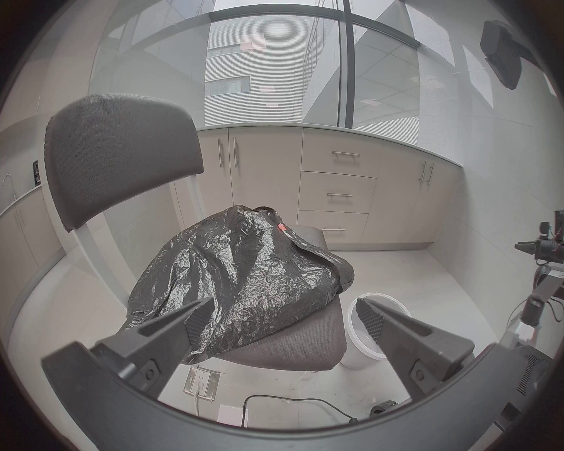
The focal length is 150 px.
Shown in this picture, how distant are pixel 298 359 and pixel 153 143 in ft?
1.46

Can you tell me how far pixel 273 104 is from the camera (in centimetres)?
98.0

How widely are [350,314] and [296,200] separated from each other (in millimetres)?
619

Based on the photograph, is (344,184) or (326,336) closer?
(326,336)

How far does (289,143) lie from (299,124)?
102 mm

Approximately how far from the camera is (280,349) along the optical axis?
159 mm

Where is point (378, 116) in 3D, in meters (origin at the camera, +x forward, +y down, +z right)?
(0.963, -0.918, 0.803)

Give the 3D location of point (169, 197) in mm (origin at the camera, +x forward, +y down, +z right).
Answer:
(797, -177, -699)

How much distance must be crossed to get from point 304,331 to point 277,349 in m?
0.04

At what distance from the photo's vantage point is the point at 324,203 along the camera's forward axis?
84.5 centimetres

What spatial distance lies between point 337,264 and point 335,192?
0.65 m

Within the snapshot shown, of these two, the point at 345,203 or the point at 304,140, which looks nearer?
the point at 304,140

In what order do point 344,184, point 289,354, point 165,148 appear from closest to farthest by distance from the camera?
point 289,354 → point 165,148 → point 344,184

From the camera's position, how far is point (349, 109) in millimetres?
918

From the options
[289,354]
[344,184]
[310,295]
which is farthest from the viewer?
[344,184]

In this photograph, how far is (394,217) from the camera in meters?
0.88

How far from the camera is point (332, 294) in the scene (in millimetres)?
219

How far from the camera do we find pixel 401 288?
2.414 ft

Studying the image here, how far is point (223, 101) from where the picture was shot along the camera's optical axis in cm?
96.5

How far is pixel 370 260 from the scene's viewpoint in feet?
3.23

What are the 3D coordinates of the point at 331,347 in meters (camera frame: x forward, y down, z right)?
(0.161, 0.159, 0.065)

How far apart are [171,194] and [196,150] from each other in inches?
24.59

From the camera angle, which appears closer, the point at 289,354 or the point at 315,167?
the point at 289,354
